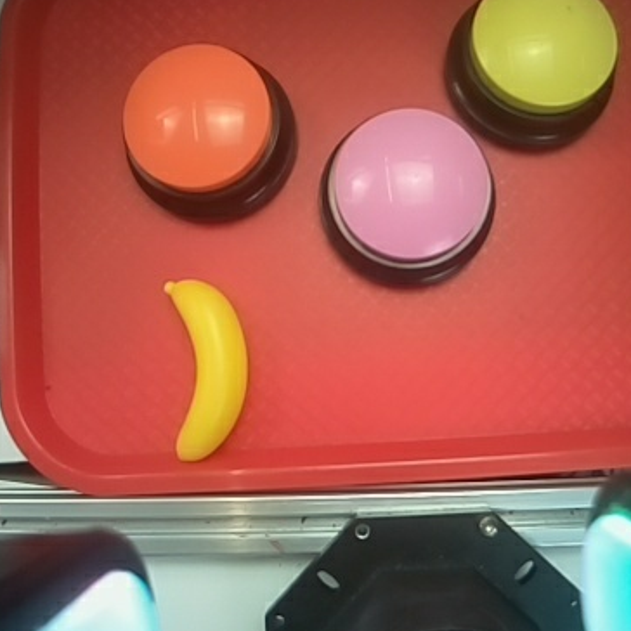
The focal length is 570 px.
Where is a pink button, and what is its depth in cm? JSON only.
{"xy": [411, 188], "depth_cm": 26.3}
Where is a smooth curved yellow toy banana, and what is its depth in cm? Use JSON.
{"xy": [214, 370], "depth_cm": 27.1}
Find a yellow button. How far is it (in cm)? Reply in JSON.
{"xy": [543, 44], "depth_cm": 26.4}
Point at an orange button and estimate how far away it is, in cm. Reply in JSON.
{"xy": [200, 120], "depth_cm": 26.0}
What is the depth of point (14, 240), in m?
0.28
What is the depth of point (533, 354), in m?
0.29
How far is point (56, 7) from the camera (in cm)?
29.6
